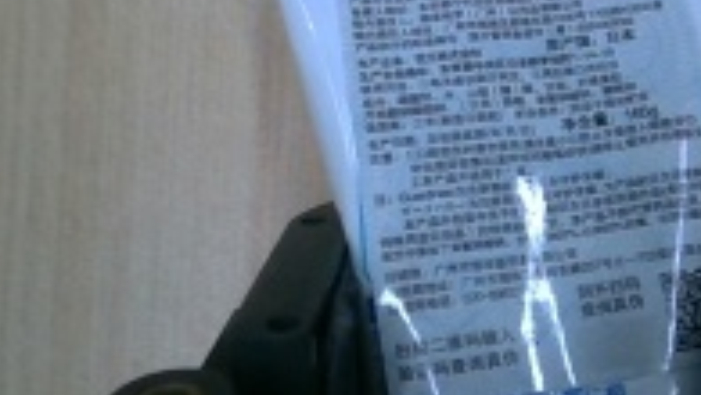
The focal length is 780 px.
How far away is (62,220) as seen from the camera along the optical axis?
0.118 meters

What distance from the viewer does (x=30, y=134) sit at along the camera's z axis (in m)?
0.118

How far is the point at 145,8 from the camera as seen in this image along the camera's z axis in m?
0.115

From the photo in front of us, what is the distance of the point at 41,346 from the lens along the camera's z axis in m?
0.119

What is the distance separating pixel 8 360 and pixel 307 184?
1.97 inches

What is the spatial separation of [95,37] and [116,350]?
44 millimetres

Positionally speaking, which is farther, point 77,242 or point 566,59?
point 77,242

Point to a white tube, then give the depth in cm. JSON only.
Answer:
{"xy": [519, 77], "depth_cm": 7.6}

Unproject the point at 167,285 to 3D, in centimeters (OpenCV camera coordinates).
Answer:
(-2.5, 1.3, 11.6)

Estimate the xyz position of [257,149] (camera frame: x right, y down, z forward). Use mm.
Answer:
(-13, -7, 114)

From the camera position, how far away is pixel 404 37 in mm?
78

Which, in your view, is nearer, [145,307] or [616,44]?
[616,44]

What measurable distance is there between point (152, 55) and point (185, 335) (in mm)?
40

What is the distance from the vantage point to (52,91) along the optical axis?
0.385 ft

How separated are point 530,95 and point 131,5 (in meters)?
0.064

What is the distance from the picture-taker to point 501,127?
77mm

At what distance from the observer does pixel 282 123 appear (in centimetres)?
11.3
